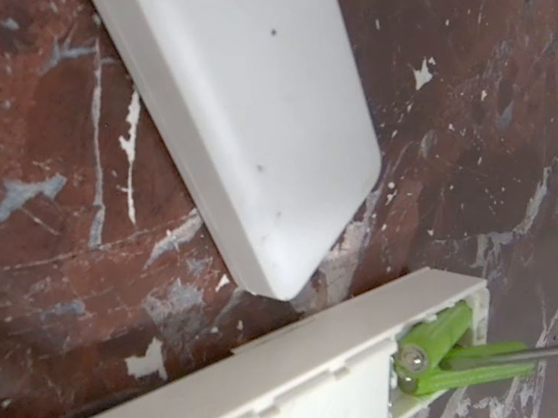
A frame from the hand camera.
Prompt: How far does the camera sit from the point at <229, 186> in metres? No need to be exact. Tell me briefly.
Response: Close to 0.11 m.

Prompt: depth from camera for the point at <91, 386>
In metres, please. No need to be exact. Tell me briefly.
Response: Close to 0.10 m.

Prompt: How far away does the point at <127, 209> sit from the point where this was shot in metres? No need to be exact. Tell me briefly.
Response: Looks like 0.11 m.

Prompt: Need depth of the point at <420, 135> from the camera. In metres, please. No need to be exact. Tell me briefly.
Response: About 0.21 m from the camera.

Prompt: What's the depth of the point at <326, 95> in this frame in metres? No need to be exact. Tell me briefly.
Response: About 0.13 m from the camera.

Prompt: Tell me the distance from the viewpoint to the point at <31, 144>. In metres, please. No need to be exact. Answer in a sentence.
Response: I'd say 0.09 m.

Prompt: What's the depth to the point at <343, 218> in metres? No need to be exact. Answer in a sentence.
Response: Its depth is about 0.14 m.

